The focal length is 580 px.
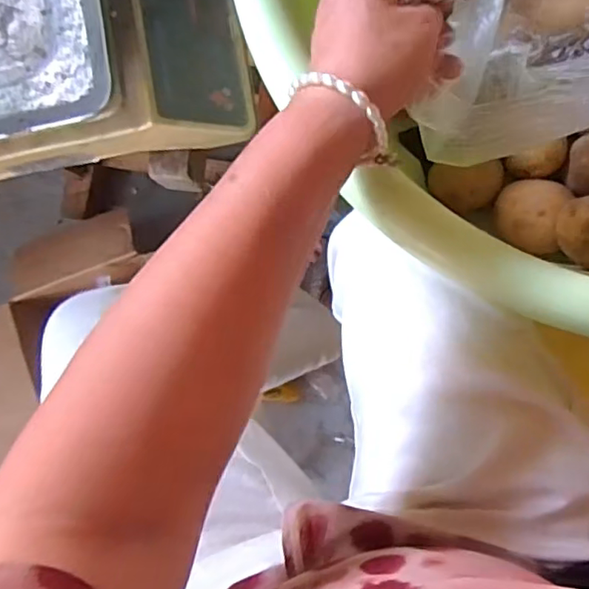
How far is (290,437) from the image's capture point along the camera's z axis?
92.1 cm

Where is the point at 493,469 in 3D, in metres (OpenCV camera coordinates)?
(0.127, 0.109, 0.342)

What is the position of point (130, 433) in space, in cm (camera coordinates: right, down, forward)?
(-5.8, 5.3, 23.4)

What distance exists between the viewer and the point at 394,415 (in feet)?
1.301

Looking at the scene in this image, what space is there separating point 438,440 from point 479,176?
244 mm

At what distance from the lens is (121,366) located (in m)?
0.240

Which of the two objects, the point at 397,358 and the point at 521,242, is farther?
the point at 521,242

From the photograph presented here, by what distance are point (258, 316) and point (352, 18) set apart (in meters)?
0.145

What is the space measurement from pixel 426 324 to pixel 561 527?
152 millimetres

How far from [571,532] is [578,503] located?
17 mm

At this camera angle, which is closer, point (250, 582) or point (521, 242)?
point (250, 582)

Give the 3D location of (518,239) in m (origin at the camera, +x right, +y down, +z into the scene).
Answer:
(0.195, -0.047, 0.464)

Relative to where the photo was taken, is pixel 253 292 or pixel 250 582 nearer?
pixel 253 292

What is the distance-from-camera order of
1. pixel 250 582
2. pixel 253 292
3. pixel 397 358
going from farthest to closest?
1. pixel 397 358
2. pixel 250 582
3. pixel 253 292

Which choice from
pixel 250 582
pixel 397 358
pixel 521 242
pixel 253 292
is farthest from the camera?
pixel 521 242

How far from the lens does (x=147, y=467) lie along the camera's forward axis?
0.774 ft

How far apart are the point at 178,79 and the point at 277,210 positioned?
313mm

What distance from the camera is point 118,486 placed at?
0.755 ft

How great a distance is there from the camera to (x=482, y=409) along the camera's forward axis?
1.163 feet

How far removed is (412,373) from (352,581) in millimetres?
157

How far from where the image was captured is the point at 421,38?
0.889ft

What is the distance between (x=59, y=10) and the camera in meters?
0.495

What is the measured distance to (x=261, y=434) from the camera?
1.626 feet
